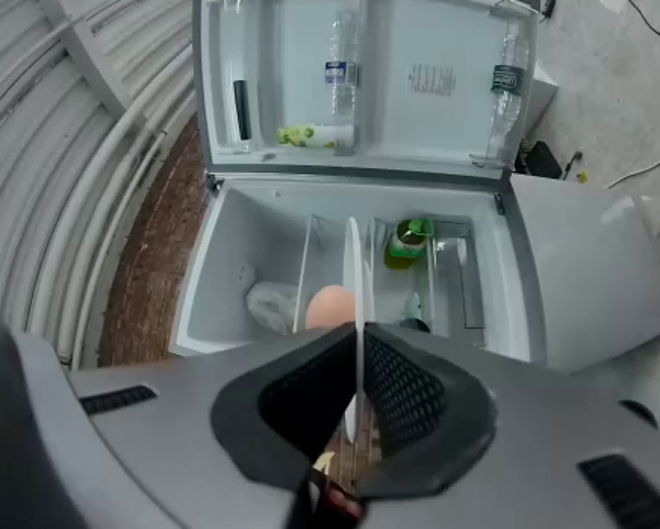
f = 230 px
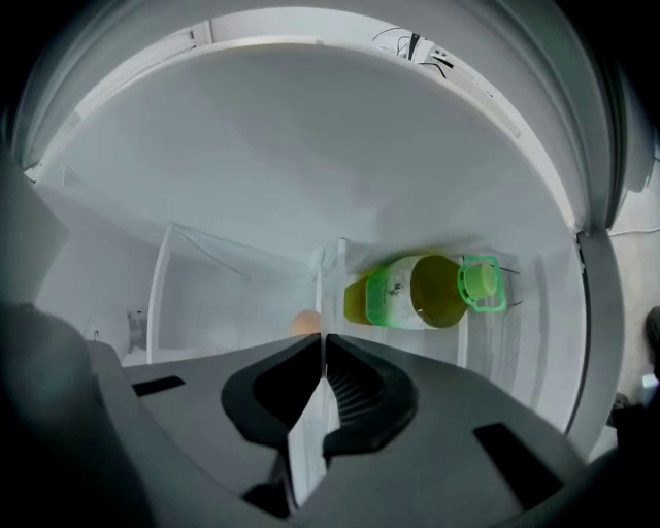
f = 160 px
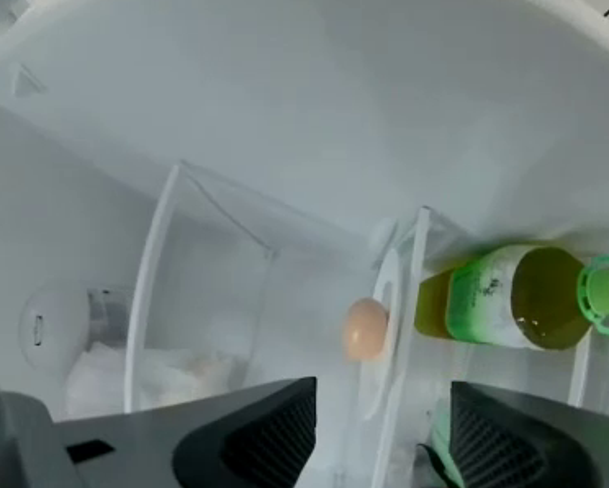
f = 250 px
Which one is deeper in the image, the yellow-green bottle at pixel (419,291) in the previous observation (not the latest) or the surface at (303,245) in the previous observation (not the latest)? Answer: It would be the surface at (303,245) in the previous observation (not the latest).
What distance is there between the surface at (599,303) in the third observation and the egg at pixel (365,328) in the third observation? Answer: Around 17.6 cm, point to point.
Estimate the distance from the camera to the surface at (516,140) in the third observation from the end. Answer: Looks like 34.5 cm.
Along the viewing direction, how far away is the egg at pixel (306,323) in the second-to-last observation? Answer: 14.7 cm or so.
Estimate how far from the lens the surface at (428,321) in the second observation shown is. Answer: Around 14.1 cm.
